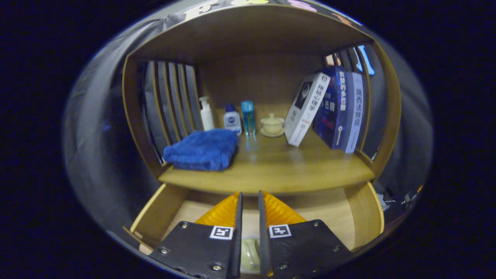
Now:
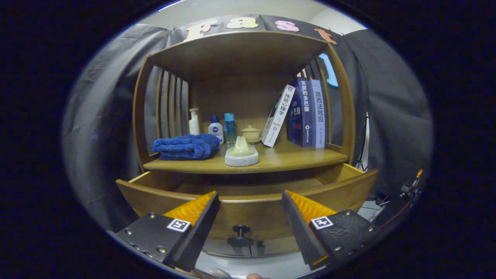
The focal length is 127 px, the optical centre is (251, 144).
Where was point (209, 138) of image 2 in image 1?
[225, 143]
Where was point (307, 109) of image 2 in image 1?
[343, 107]
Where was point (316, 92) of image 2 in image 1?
[356, 90]
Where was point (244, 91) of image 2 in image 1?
[263, 72]
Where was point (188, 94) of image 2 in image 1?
[195, 79]
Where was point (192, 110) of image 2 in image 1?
[202, 99]
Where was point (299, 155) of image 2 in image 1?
[326, 169]
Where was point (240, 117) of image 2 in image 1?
[259, 103]
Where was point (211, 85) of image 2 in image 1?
[221, 66]
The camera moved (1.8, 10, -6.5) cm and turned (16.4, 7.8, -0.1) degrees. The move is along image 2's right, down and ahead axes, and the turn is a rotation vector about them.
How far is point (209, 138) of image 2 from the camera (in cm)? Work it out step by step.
In image 1: (225, 143)
Lens distortion: small
Corrected for the turn = (225, 143) rotated by (-16.4, -7.8, 0.1) degrees = (205, 181)
Disparity in y = 181 - 138 = 43 px
Pixels from centre = 181 - 144 = 37 px
Depth = (focal length * move down - pixels from centre * move ahead) / disparity = (127 * 10 - 37 * (-6.5)) / 43 = (1270 - (-240.5)) / 43 = 1510.5 / 43 = 35.1 cm
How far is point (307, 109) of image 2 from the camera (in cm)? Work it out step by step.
In image 1: (343, 107)
Lens distortion: too large to triangulate
Depth ≈ 36.3 cm
